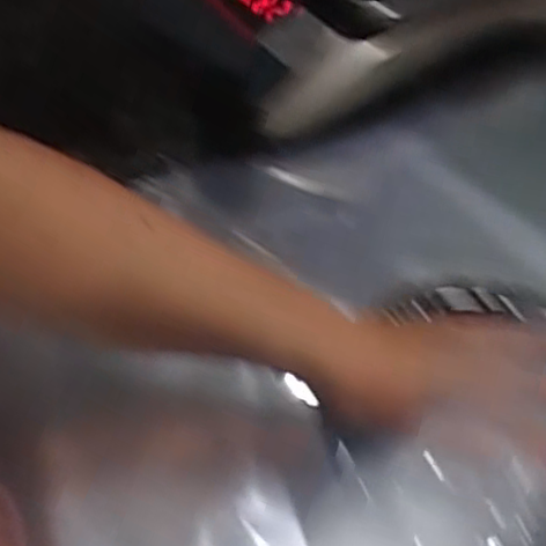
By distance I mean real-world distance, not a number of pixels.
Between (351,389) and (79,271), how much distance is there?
143 mm

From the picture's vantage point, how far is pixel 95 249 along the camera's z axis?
0.370 m

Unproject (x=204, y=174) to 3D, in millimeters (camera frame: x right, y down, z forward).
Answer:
(-53, -76, 616)

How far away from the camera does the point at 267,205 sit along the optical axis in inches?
27.68

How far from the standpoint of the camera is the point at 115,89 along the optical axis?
0.605m

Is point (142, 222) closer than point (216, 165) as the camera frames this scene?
Yes

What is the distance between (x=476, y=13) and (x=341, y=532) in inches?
17.11

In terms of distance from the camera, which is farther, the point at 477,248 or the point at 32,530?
the point at 477,248

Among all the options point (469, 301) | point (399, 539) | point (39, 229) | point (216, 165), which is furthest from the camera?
point (216, 165)

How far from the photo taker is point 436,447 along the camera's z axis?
411 mm

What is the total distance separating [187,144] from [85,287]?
0.255 m

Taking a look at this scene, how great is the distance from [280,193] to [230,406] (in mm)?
262

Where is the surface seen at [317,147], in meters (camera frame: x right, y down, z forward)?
(0.034, -0.097, 0.617)

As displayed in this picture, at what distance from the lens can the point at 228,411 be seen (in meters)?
0.483

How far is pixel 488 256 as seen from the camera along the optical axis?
62.3 cm

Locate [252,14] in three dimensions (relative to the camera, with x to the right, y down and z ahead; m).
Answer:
(-0.017, -0.211, 0.652)

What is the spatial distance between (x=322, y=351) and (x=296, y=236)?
0.332 meters

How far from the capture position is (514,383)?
1.413 feet

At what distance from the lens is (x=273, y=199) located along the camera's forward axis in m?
0.702

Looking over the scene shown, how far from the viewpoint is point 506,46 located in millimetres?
698

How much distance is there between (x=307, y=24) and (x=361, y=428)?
34.2 centimetres

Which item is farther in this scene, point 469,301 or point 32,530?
point 469,301

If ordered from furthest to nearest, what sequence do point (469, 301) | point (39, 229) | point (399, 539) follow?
1. point (469, 301)
2. point (399, 539)
3. point (39, 229)
